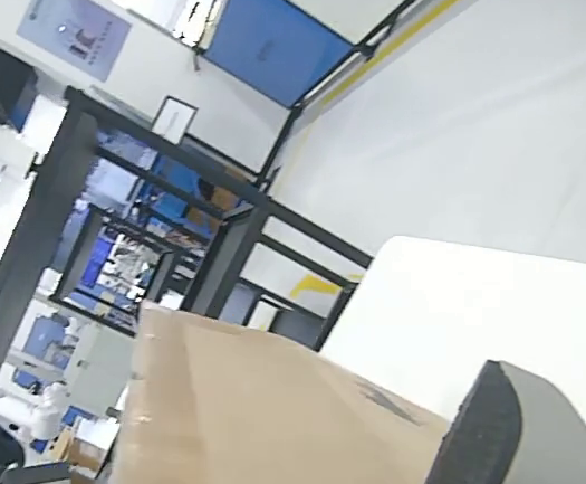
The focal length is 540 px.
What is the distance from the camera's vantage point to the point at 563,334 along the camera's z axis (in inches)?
15.98

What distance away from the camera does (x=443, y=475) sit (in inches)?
3.45

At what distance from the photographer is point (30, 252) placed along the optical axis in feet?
2.938

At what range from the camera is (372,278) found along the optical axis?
753mm

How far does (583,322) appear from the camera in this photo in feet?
1.296

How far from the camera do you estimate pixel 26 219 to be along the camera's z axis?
0.808 meters

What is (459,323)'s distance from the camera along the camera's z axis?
52.7 centimetres

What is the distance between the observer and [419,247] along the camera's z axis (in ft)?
2.225
